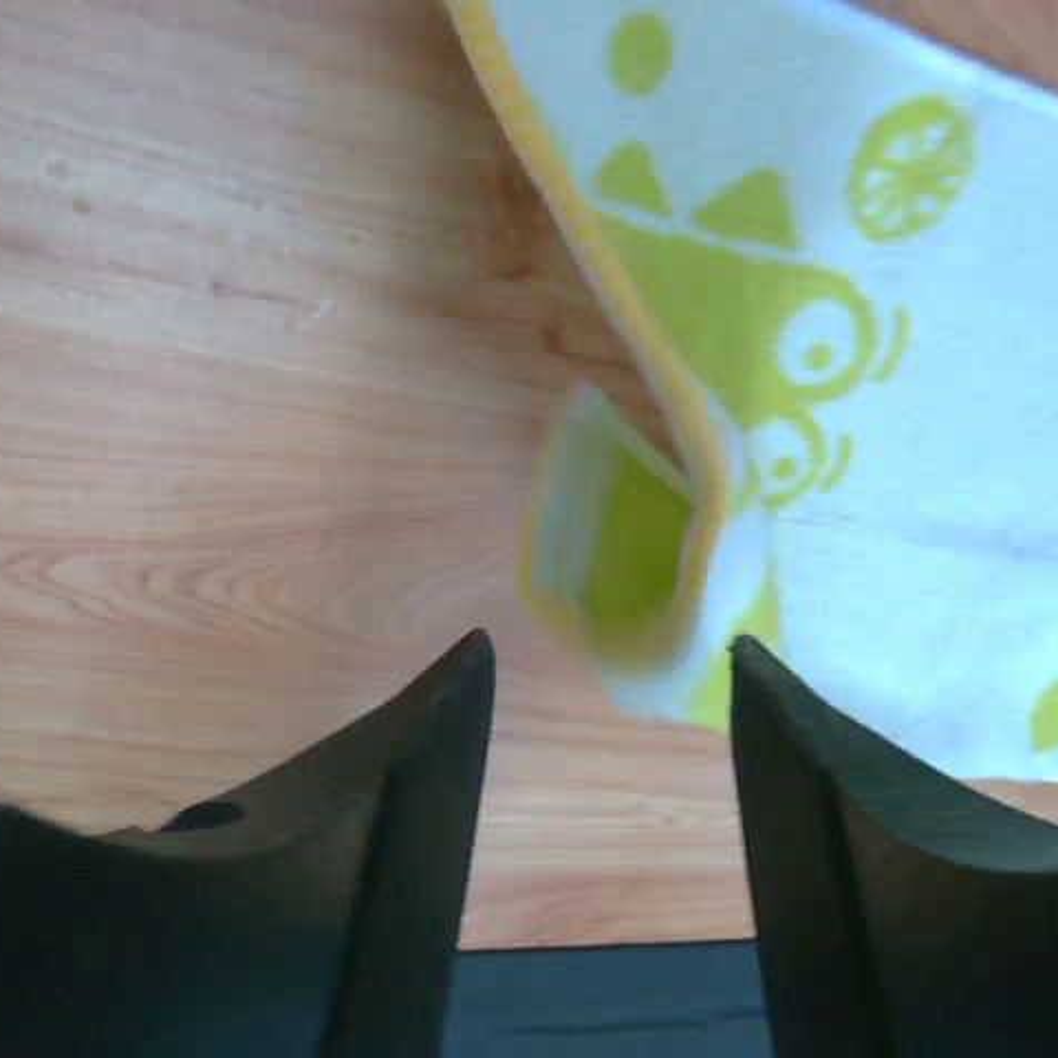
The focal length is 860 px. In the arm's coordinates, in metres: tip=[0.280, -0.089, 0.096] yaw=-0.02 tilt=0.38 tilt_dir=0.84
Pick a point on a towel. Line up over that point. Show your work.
Towel: at (966, 336)
Where the gripper would land: (524, 424)
Gap right in the image ≈ 0.127 m
Gap up in the image ≈ 0.014 m
Image right, in the arm's axes = (cos(yaw), sin(yaw)) = (cos(-0.02), sin(-0.02)) = (1.000, -0.020)
Image up, in the arm's axes = (-sin(yaw), cos(yaw)) = (0.020, 1.000)
Move = gap right × image right + gap up × image up = 0.127 × (1.000, -0.020) + 0.014 × (0.020, 1.000) = (0.127, 0.011) m
Goal = tip + move = (0.280, -0.089) + (0.127, 0.011) = (0.407, -0.078) m
Length of the move = √(0.127² + 0.011²) = 0.127 m
Already lined up (within 0.02 m)? 0.127 ≥ 0.02, so no
